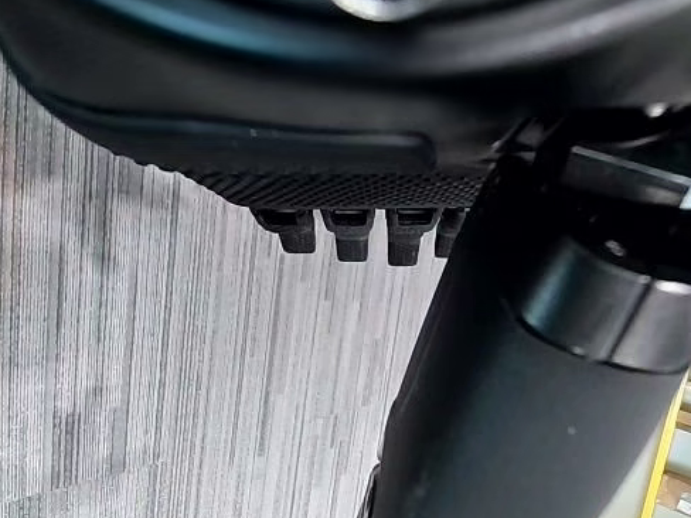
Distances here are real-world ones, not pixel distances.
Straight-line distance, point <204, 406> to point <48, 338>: 0.29m.
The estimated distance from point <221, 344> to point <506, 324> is 0.81m.
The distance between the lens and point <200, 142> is 0.07m.
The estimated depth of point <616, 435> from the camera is 0.06m.
